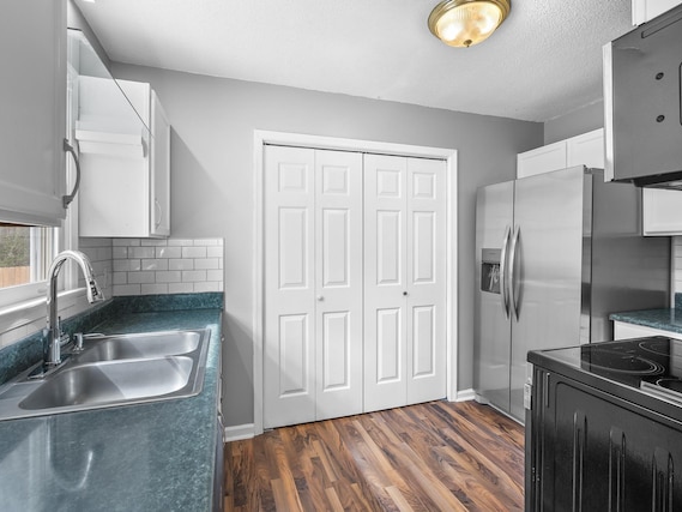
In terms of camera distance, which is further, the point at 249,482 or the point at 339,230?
the point at 339,230

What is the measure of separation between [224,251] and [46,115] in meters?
1.79

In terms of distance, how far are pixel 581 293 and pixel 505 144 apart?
1567 mm

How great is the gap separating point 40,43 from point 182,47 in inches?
64.8

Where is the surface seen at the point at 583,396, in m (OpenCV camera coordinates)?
(0.70, 0.40, 1.07)

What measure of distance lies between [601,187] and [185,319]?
2.59m

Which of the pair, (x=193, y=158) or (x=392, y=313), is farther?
(x=392, y=313)

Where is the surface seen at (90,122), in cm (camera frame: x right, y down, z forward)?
(-98, -52, 146)

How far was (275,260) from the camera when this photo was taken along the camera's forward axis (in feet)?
8.65

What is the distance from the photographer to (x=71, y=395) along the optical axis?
1256 millimetres

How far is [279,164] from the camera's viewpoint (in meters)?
2.64

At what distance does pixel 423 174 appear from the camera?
3.01 m

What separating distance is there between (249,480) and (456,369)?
5.88ft

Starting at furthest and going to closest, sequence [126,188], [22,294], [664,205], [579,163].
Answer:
[579,163]
[664,205]
[126,188]
[22,294]

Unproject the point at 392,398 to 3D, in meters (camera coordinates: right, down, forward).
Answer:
(0.41, 1.12, 2.93)

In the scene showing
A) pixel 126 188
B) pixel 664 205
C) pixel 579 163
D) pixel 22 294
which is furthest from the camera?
pixel 579 163

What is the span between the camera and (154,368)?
1.37m

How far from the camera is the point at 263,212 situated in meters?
2.58

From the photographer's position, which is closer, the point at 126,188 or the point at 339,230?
the point at 126,188

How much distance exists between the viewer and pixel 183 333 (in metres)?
1.76

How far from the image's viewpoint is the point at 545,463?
1.18 m

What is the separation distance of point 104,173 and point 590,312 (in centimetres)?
273

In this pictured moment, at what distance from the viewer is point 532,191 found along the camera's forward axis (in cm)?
252
